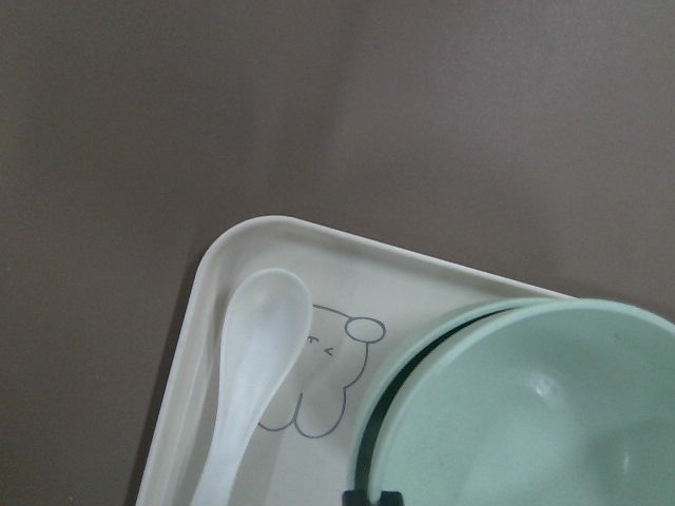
Tell me how far into the scene the point at (330, 296) sits, measured from the camera. Answer in centimeters.
It's about 22.5 cm away.
What's the camera's distance to the point at (598, 200) in centimeters?
23.9 cm or so.
Let me know the depth of the point at (335, 444). Answer in centimeters.
It's roughly 23.3 cm from the lens.
I want to know how far the point at (78, 148) is from the camera. Answer in centimeters.
About 20.8 cm from the camera.
Estimate the camera's range to the point at (593, 252). Answer in centimeters.
24.1 cm, roughly.
What depth does the camera see the point at (248, 420) at in centimeters?
Somewhere near 21.4 cm.
